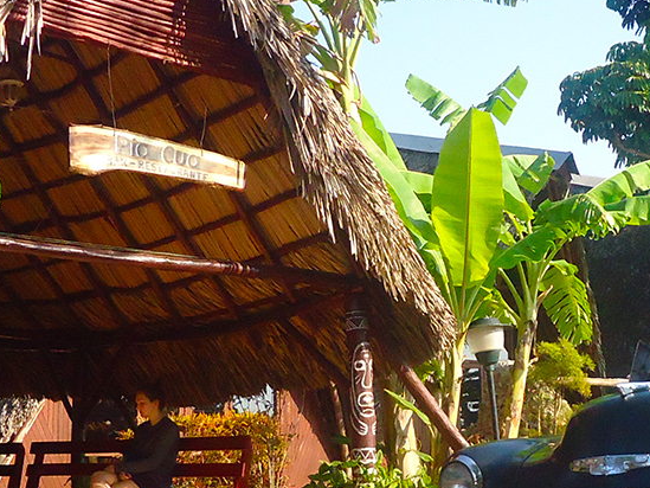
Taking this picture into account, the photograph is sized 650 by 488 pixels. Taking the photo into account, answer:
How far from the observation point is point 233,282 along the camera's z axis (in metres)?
11.1

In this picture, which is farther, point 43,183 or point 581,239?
point 581,239

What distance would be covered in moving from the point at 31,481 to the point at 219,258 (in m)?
2.81

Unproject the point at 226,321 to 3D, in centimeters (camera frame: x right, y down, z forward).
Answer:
(-89, 71, 1170)

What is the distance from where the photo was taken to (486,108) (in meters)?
13.9

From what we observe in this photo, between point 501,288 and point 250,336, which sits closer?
point 250,336

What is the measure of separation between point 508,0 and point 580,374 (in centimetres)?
494

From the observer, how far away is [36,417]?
18602 mm

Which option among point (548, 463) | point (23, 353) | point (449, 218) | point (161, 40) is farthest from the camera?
point (23, 353)

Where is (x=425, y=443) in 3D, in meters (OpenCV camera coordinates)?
(1.16, 2.29, 14.62)

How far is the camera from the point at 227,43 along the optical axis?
29.0ft

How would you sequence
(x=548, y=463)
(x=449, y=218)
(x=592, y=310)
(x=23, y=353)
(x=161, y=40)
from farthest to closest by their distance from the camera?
(x=592, y=310) > (x=23, y=353) > (x=449, y=218) > (x=161, y=40) > (x=548, y=463)

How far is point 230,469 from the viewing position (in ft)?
32.1

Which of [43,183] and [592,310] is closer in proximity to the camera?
[43,183]

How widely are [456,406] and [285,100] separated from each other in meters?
4.36

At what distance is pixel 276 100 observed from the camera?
8.80 meters

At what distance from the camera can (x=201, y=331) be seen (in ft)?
39.6

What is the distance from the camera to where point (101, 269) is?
1209 centimetres

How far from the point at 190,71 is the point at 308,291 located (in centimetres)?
230

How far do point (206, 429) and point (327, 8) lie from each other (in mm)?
6724

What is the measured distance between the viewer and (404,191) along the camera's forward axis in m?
11.4

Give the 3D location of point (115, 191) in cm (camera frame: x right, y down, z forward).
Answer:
(-182, -46, 1116)

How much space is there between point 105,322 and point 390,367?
373cm
